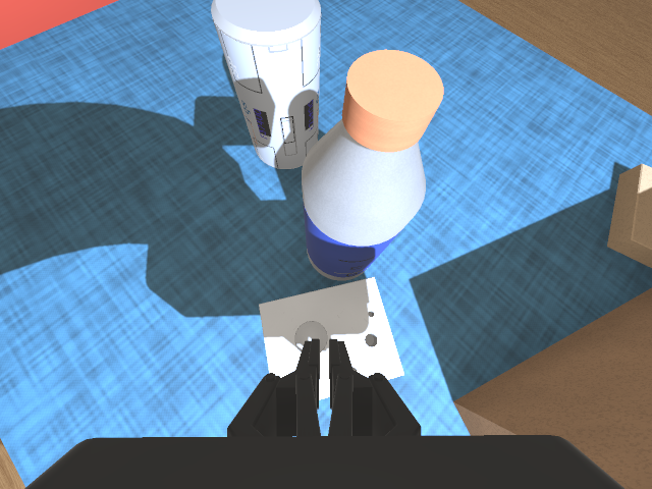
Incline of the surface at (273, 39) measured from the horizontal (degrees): 47
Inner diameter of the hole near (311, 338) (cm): 2.4
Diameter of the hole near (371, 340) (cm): 0.9
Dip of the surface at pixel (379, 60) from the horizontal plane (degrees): 0
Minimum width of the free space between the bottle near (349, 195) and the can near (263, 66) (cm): 6.2
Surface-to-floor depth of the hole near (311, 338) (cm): 0.5
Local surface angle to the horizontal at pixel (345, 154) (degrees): 61
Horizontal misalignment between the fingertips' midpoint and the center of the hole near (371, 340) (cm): 3.6
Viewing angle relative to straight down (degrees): 19
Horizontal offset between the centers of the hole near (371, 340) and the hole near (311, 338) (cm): 4.4
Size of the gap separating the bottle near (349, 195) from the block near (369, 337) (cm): 0.6
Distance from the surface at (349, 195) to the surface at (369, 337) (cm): 13.1
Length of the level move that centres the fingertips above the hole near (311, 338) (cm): 1.4
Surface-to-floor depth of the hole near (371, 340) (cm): 1.1
